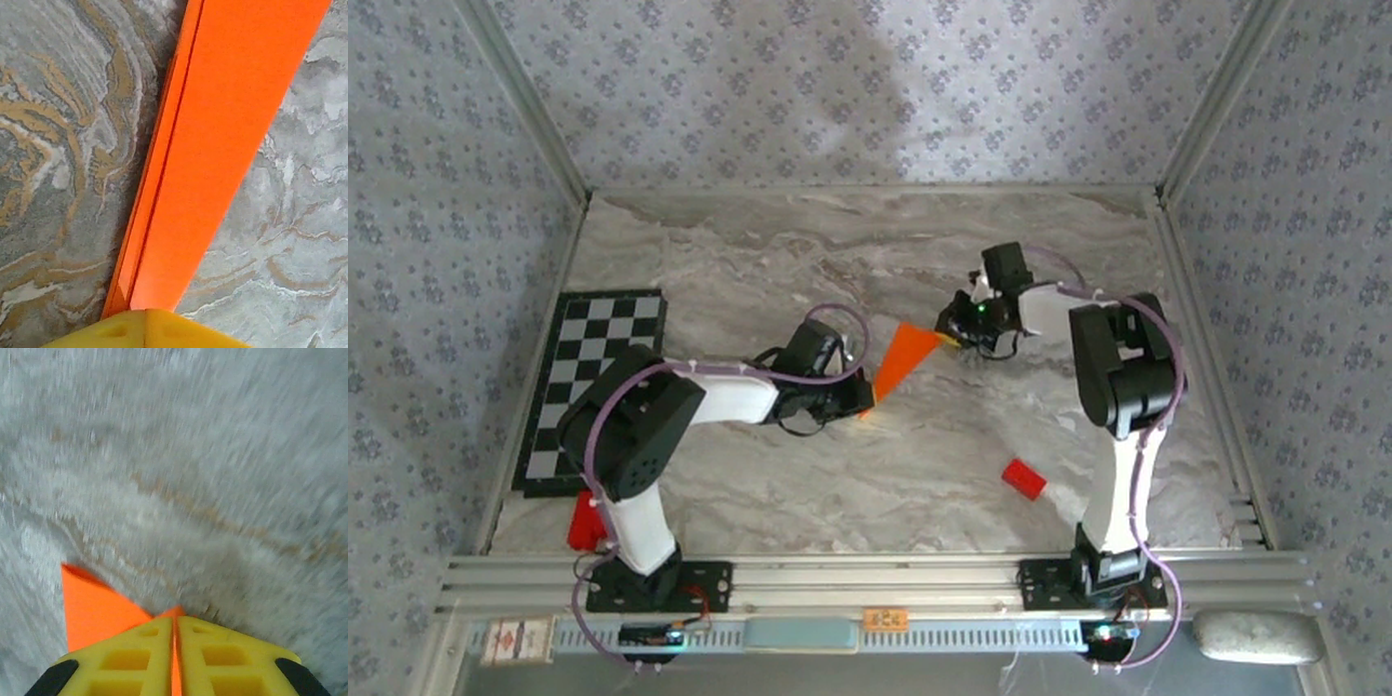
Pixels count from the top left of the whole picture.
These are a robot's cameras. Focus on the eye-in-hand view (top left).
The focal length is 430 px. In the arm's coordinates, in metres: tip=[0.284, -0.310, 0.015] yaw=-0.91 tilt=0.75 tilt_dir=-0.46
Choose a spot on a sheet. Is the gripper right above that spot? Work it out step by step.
Sheet: pixel (237, 101)
Where the gripper would land: (133, 330)
Gap right in the image ≈ 0.030 m
Gap up in the image ≈ 0.050 m
Image right, in the arm's axes = (cos(yaw), sin(yaw)) = (cos(-0.91), sin(-0.91)) = (0.614, -0.790)
Image up, in the arm's axes = (-sin(yaw), cos(yaw)) = (0.790, 0.614)
Move = gap right × image right + gap up × image up = 0.030 × (0.614, -0.790) + 0.050 × (0.790, 0.614) = (0.058, 0.007) m
Target = tip + move = (0.284, -0.310) + (0.058, 0.007) = (0.342, -0.303) m
Distance to move = √(0.058² + 0.007²) = 0.058 m
Lined up (within 0.02 m)? 0.058 ≥ 0.02, so no
